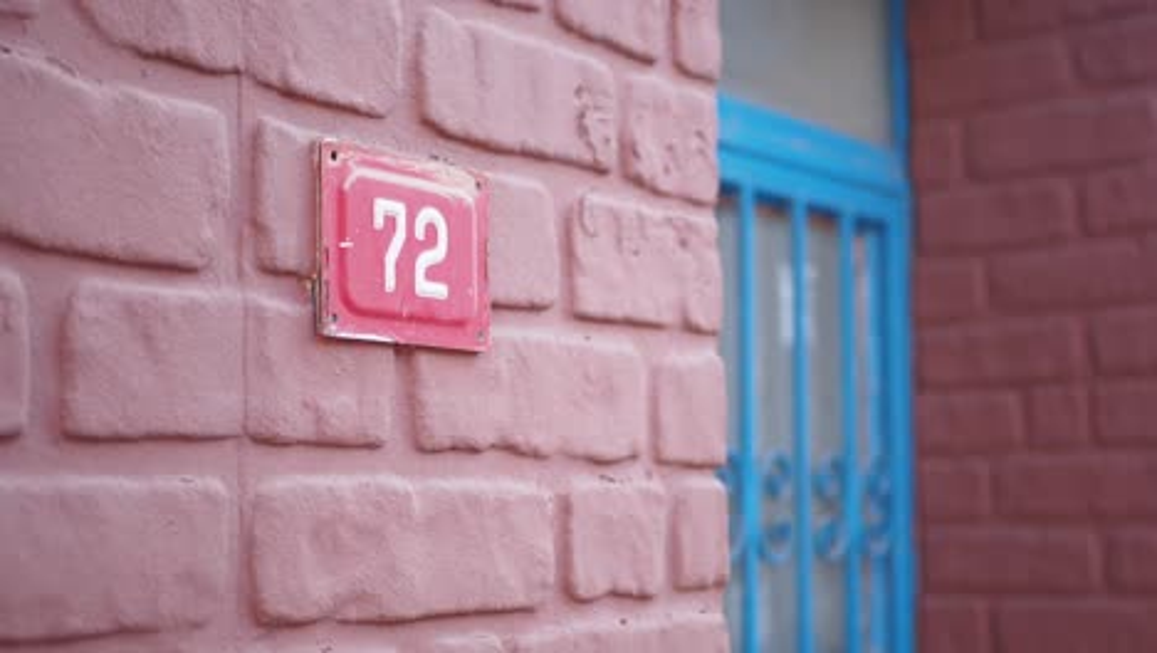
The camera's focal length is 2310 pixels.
Quick check: how far is the number 7 at pixel (396, 238) from the red enamel sign at pixel (401, 251)?
Answer:
0.01 metres
What does the number 7 measure lengthwise?
Answer:
0.06 metres
Please work out how wide the red enamel sign is.
Answer:
0.15 metres
From the image, estimate how long the white number 72 really is.
Answer:
0.07 metres
